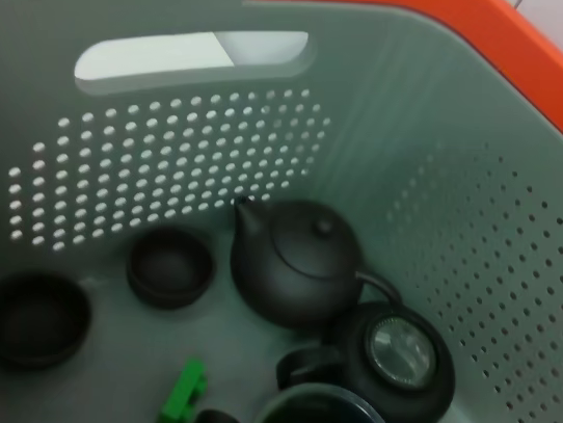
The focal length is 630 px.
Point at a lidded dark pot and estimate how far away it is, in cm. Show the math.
Pixel: (396, 355)
Endpoints: (323, 339), (454, 393)
Size in pixels = sqrt((454 - 323)^2 + (393 - 339)^2) = 142 px
Physical size ≈ 7.4 cm
Depth = focal length * physical size / size in pixels = 630 * 7.4 / 142 = 32.8 cm
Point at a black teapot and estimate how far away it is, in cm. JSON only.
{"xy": [295, 264], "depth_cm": 33.8}
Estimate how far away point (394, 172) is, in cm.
36.9
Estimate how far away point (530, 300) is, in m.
0.32
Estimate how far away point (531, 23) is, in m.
0.31
